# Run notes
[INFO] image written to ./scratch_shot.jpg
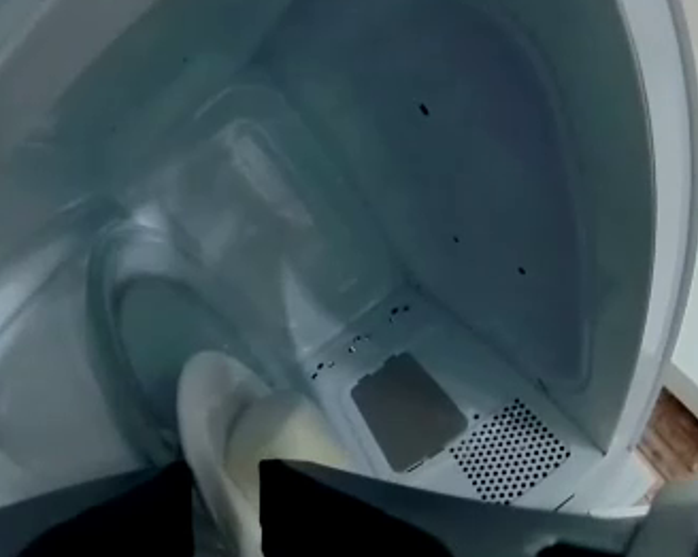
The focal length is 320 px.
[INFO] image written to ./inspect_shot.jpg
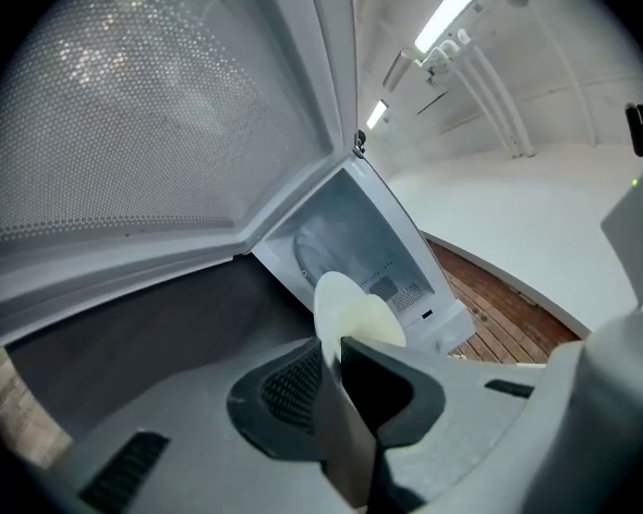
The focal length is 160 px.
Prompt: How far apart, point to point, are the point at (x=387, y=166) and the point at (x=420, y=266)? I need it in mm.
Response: Approximately 4848mm

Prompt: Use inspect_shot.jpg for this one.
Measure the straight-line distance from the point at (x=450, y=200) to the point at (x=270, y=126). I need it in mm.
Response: Approximately 1937mm

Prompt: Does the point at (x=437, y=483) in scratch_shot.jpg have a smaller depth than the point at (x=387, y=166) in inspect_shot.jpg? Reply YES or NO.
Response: YES

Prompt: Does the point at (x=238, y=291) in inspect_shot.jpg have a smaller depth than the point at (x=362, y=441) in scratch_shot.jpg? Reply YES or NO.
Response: YES

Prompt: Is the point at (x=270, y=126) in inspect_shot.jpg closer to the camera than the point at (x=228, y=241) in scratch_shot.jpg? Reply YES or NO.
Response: YES

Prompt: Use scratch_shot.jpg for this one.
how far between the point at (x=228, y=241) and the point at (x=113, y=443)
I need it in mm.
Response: Approximately 244mm

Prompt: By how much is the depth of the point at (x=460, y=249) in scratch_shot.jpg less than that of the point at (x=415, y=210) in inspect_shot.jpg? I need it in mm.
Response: 1559mm

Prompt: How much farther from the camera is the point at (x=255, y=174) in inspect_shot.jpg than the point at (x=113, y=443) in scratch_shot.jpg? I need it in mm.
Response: 58mm

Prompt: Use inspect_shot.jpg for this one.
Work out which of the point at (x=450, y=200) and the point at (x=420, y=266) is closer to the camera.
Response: The point at (x=420, y=266)

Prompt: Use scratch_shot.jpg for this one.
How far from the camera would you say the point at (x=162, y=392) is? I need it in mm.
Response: Approximately 126mm

